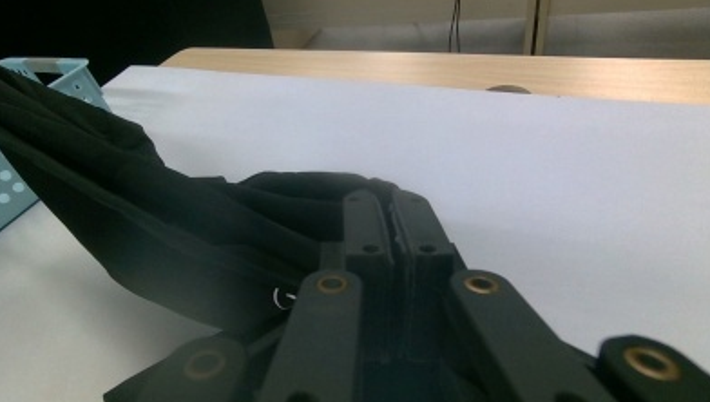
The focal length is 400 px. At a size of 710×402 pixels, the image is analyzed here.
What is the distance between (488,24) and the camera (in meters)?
1.352

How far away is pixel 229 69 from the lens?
0.559 metres

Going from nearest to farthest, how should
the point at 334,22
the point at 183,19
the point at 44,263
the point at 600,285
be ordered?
the point at 600,285 < the point at 44,263 < the point at 183,19 < the point at 334,22

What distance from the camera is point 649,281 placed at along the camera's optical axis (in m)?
0.211

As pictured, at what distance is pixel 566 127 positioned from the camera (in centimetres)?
30.3

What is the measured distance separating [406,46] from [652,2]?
76.0 centimetres

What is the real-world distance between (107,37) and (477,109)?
93.5 cm

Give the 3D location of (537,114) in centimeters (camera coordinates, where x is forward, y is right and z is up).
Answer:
(32.0, 14.7, 7.0)

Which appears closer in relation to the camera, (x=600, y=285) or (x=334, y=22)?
(x=600, y=285)

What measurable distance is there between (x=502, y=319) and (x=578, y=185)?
24.1 centimetres

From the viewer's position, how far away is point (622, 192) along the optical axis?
0.828ft

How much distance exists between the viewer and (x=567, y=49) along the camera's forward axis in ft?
4.260

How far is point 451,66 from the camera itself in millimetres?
437

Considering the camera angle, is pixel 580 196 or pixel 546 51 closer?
pixel 580 196

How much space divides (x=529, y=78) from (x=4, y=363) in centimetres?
48.7

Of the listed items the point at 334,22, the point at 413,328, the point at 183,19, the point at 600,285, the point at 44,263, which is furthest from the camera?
the point at 334,22

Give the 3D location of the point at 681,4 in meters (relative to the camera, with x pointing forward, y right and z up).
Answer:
(1.109, 0.915, 0.551)

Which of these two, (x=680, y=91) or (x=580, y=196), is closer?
(x=580, y=196)

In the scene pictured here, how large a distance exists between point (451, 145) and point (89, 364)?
296 mm

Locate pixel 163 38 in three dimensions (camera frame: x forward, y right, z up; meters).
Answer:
(1.021, -0.505, 0.429)

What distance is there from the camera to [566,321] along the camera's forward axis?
20.6 cm

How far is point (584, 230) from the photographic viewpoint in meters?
0.240

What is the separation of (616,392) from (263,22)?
4.896ft
